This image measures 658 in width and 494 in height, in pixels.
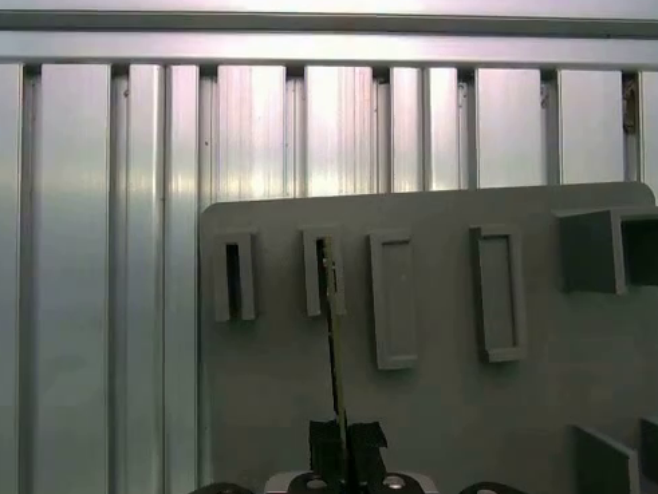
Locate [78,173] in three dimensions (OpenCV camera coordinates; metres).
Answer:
(-0.114, -0.034, 0.236)

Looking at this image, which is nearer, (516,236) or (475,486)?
(475,486)

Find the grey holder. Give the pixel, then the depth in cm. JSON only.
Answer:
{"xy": [448, 407], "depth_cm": 23.6}

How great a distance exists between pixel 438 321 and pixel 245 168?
0.111m

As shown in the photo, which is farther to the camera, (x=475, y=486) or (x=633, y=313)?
(x=633, y=313)

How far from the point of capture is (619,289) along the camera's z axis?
0.668 ft

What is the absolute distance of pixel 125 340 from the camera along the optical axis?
23.6 centimetres

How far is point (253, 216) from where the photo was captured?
23.2cm

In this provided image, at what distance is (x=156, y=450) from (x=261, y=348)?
0.067 meters

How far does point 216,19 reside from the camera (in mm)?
242

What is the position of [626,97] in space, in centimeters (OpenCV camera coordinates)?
(14.4, -7.3, 25.9)

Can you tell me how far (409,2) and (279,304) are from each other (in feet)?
0.502

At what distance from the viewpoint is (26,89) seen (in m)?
0.240

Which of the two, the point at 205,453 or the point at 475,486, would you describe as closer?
the point at 475,486

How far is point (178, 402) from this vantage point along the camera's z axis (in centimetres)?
23.6

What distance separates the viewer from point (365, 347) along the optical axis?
233 mm

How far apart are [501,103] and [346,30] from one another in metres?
0.082

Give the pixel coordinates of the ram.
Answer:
(334,355)

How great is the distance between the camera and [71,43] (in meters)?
0.236
